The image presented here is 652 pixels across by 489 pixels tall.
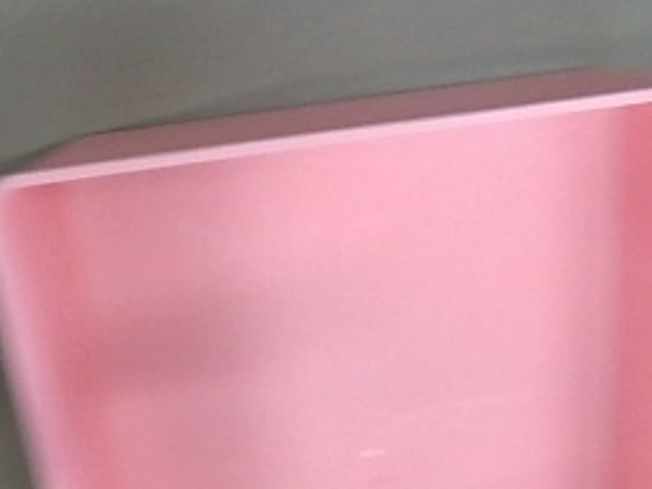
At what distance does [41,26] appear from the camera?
1.217 feet

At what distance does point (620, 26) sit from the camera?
1.305 feet

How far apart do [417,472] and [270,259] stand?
0.407 feet

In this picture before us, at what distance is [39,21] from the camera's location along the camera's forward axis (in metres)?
0.37

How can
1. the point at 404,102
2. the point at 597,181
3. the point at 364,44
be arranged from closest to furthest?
1. the point at 404,102
2. the point at 364,44
3. the point at 597,181

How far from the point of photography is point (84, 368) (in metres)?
0.40

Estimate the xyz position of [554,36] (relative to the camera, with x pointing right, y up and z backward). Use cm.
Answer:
(8.6, 7.7, -39.6)

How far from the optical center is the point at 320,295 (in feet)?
1.36

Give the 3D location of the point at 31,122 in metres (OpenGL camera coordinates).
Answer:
(-0.114, 0.046, -0.381)

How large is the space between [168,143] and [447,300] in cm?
15.2

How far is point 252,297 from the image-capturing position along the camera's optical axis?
41.3 centimetres

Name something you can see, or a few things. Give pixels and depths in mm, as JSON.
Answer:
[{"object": "pink bin", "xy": [374, 462], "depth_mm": 442}]

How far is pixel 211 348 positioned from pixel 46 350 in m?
0.10

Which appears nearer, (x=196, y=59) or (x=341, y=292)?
(x=196, y=59)

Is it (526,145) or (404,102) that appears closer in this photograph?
(404,102)

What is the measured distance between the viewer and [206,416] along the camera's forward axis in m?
0.43

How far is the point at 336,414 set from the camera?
17.04 inches

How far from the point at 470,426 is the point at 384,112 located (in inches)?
6.76
